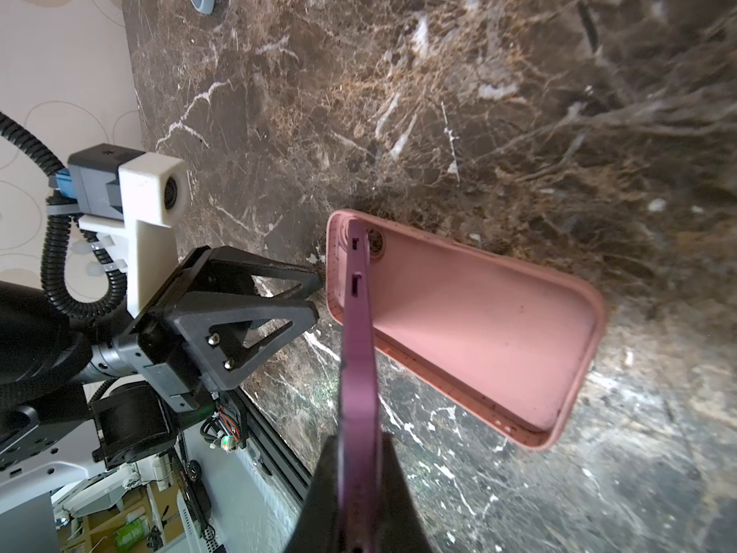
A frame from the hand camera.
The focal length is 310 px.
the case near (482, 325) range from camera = 15.0 cm
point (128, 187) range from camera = 15.2 cm
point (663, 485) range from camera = 11.4 cm
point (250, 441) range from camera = 42.2 cm
